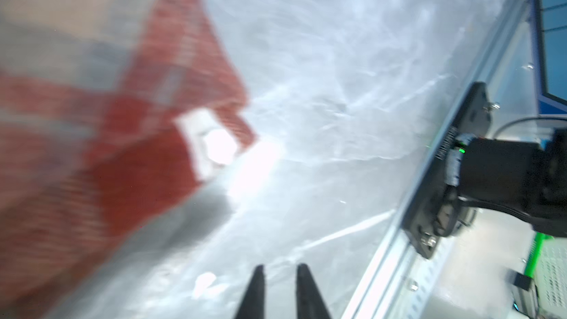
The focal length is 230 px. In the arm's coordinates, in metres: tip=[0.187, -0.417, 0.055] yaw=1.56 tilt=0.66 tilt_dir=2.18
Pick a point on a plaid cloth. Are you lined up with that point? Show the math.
Plaid cloth: pixel (92, 55)
Going straight down, the gripper lands at: (239, 236)
Gap right in the picture ≈ -0.058 m
Gap up in the picture ≈ 0.084 m
Picture right, in the arm's axes = (cos(yaw), sin(yaw)) = (cos(1.56), sin(1.56)) = (0.011, 1.000)
Picture up, in the arm's axes = (-sin(yaw), cos(yaw)) = (-1.000, 0.011)
Move = gap right × picture right + gap up × picture up = -0.058 × (0.011, 1.000) + 0.084 × (-1.000, 0.011) = (-0.085, -0.057) m
New position = tip + move = (0.187, -0.417) + (-0.085, -0.057) = (0.102, -0.474) m
Distance to move = √((-0.085)² + (-0.057)²) = 0.102 m
Lined up (within 0.02 m)? 0.102 ≥ 0.02, so no
